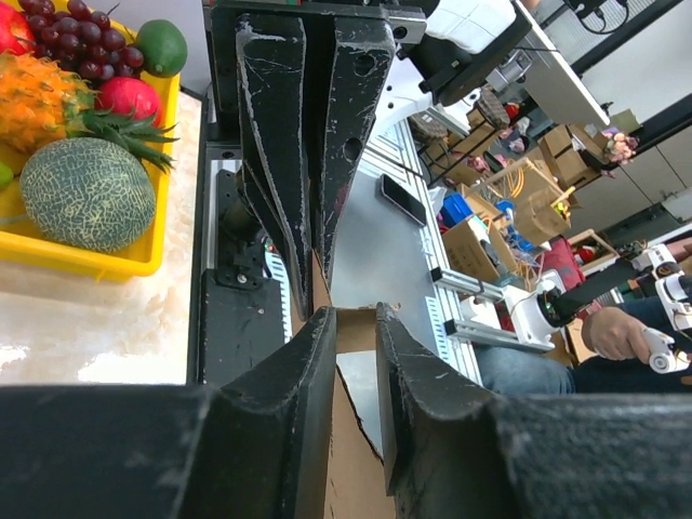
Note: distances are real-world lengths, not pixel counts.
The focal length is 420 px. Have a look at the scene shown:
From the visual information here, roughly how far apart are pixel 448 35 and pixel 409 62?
90 millimetres

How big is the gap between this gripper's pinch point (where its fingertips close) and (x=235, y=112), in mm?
99

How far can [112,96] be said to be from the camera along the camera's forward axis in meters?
0.495

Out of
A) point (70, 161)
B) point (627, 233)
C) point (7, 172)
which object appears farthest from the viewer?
point (627, 233)

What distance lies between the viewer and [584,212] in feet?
14.035

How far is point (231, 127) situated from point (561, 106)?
982 mm

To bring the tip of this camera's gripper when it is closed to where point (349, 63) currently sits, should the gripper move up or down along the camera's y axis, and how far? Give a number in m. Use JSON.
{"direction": "up", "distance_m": 0.086}

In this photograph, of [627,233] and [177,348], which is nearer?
[177,348]

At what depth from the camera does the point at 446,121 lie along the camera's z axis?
1425 mm

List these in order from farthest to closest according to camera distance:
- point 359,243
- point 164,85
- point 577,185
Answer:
1. point 577,185
2. point 359,243
3. point 164,85

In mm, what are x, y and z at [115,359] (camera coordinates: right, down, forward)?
(-247, 104, 438)

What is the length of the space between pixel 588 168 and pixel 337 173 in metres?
4.377

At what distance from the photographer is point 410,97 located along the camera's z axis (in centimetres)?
47.8

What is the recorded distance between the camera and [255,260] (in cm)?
61.1

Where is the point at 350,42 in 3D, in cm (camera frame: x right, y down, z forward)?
(0.0, -7.2, 13.8)

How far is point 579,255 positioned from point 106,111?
13.595ft

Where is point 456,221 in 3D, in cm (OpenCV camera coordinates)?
(70.0, -26.0, 280.9)

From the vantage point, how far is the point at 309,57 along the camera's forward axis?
15.0 centimetres

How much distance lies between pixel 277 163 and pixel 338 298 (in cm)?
54.7

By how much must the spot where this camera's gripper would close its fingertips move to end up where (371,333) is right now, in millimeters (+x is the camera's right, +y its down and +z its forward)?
(6, 7, 3)

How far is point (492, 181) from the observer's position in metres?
3.292

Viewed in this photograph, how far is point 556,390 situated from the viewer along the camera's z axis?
102.1 cm

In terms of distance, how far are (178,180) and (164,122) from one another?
0.292ft

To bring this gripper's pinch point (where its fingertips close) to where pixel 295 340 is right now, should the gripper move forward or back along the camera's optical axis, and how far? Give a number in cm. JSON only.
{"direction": "back", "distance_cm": 4.1}

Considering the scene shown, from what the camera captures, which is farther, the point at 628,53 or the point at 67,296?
the point at 628,53

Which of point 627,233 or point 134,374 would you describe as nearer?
point 134,374

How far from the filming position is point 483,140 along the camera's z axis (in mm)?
2932
